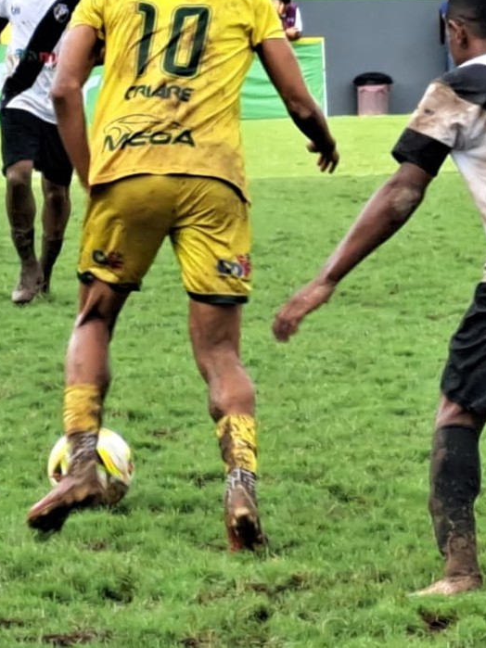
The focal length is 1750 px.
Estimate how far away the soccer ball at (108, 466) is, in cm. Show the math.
Edge pixels: (47, 467), (134, 467)
Physical size ≈ 27.7 cm
Apparent size = 134 - 47 = 87 px
Depth = focal length * physical size / apparent size = 1750 * 27.7 / 87 = 557.2 cm
